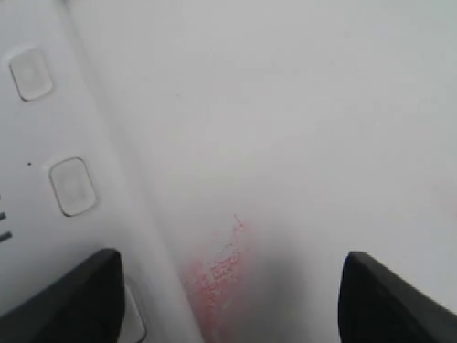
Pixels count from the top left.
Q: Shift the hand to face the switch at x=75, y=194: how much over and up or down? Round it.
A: 5 centimetres to the left, 2 centimetres up
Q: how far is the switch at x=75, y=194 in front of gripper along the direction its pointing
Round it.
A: 3 centimetres
